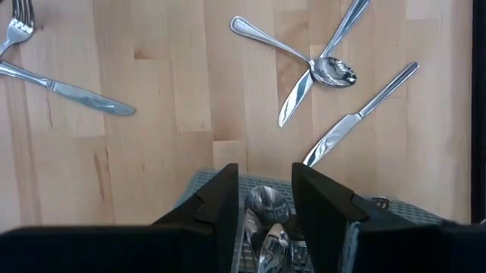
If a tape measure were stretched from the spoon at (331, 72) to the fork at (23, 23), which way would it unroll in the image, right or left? Left
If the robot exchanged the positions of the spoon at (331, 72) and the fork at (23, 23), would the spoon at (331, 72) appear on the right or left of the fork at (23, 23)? Left
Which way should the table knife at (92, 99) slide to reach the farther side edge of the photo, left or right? Right
